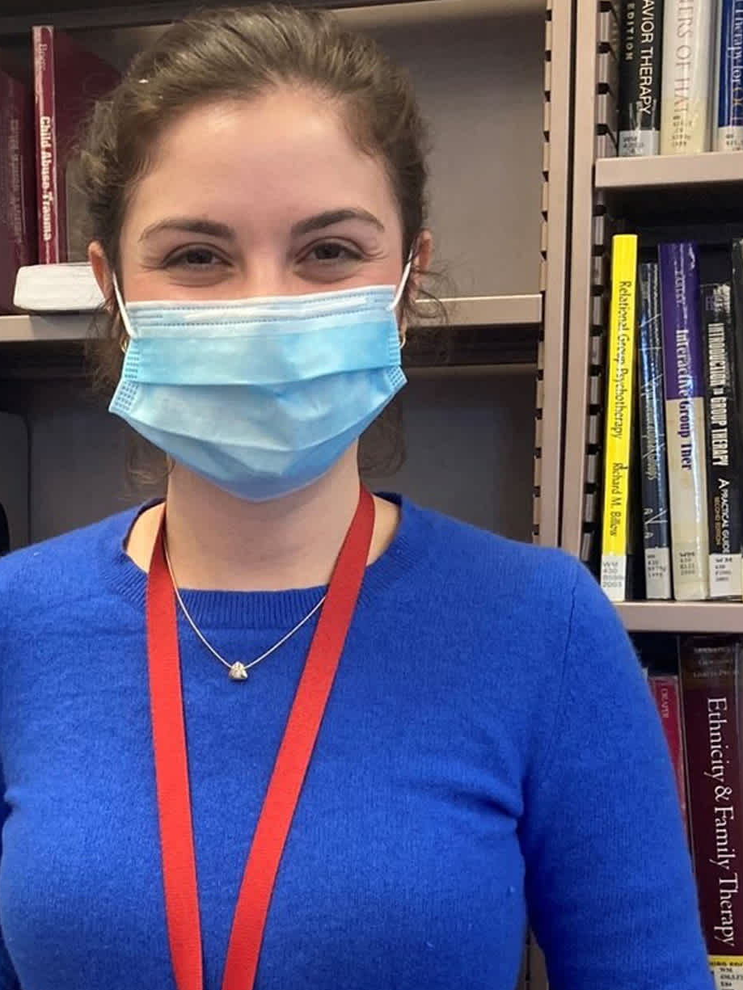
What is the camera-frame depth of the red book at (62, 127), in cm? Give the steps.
Edge pixels: (62, 30), (62, 263)
True span across the line of sight ≈ 23.9 cm
Apparent span = 263 − 30 = 233 px
Focal length ≈ 1140 px
Depth = focal length × true span / apparent span = 1140 × 23.9 / 233 = 116.9 cm
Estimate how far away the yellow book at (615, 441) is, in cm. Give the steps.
Edge pixels: (626, 234), (612, 599)
True span across the line of sight ≈ 32.4 cm
Apparent span = √((626 − 612)² + (599 − 234)²) = 365 px
Depth = focal length × true span / apparent span = 1140 × 32.4 / 365 = 101.2 cm
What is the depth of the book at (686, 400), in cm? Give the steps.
Edge pixels: (677, 243), (691, 599)
True span across the line of sight ≈ 31.8 cm
Apparent span = √((691 − 677)² + (599 − 243)²) = 356 px
Depth = focal length × true span / apparent span = 1140 × 31.8 / 356 = 101.8 cm
